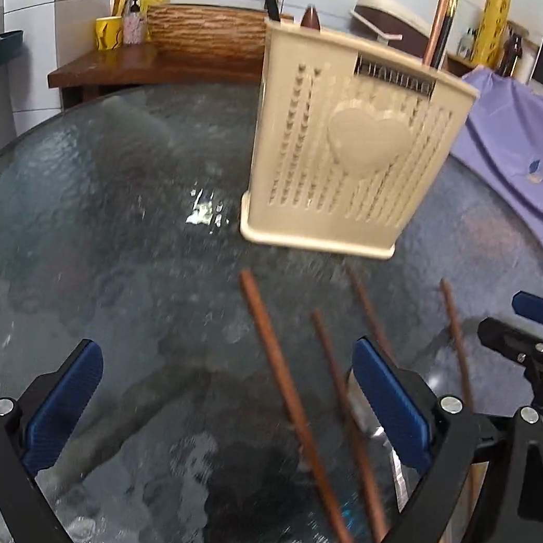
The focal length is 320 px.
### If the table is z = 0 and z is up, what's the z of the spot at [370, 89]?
It's 5.2 inches up.

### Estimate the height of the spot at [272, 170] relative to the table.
It's 2.5 inches up.

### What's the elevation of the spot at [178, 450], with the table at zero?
Its height is 0.0 inches.

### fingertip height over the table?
The drop is 2.0 inches.

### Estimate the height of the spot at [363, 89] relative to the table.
Its height is 5.2 inches.

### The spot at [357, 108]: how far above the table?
It's 4.7 inches up.

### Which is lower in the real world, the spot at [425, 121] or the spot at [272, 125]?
It's the spot at [272, 125].

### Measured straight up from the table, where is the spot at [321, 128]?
It's 4.0 inches up.

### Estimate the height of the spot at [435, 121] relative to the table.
Its height is 5.0 inches.

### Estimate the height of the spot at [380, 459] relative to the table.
It's 0.0 inches up.

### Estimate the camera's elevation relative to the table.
It's 6.6 inches up.

